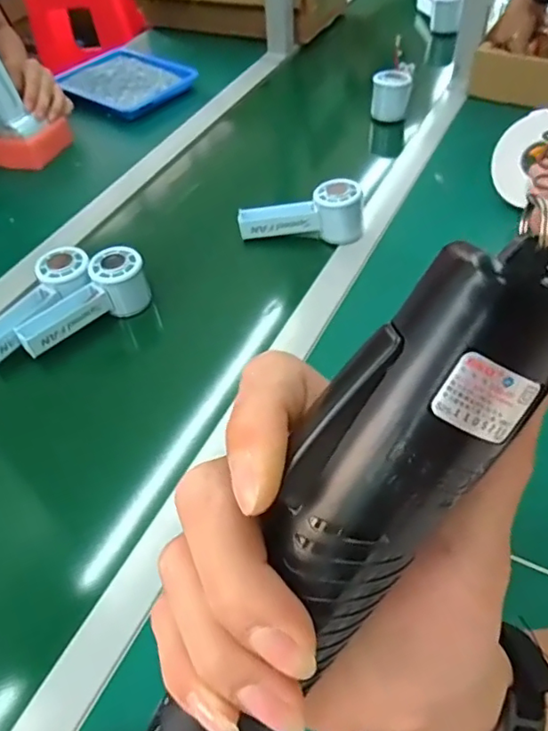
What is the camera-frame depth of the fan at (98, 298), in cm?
62.4
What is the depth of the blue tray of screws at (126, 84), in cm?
100.9
